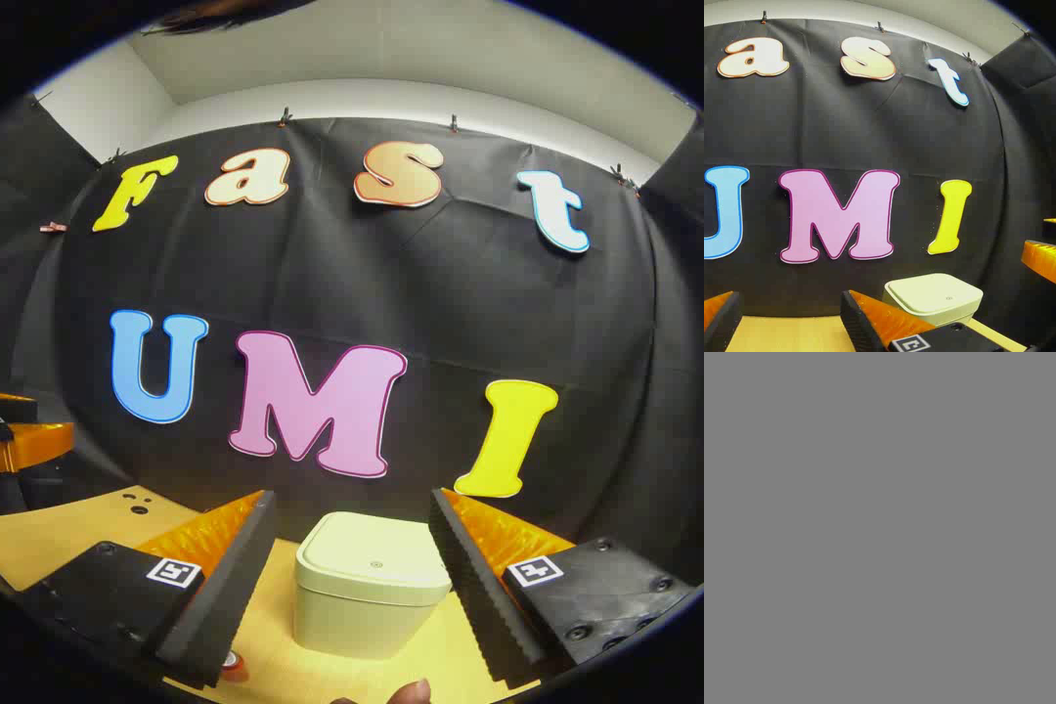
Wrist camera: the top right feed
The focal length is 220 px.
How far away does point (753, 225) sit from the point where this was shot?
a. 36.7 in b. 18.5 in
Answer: b. 18.5 in
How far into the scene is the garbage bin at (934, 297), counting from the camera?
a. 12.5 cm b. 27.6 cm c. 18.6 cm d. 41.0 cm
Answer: d. 41.0 cm
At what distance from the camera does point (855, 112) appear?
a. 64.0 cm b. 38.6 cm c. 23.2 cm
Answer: a. 64.0 cm
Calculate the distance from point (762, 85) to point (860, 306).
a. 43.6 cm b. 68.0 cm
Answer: b. 68.0 cm
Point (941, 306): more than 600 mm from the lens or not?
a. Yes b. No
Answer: b. No
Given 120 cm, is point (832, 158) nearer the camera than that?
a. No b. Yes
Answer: b. Yes
